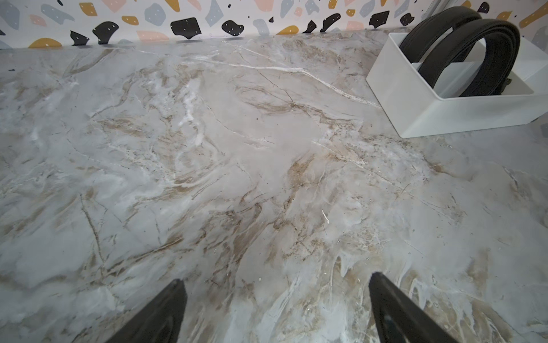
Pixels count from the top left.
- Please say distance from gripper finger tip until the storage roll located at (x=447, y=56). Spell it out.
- Three hundred fifty-six millimetres
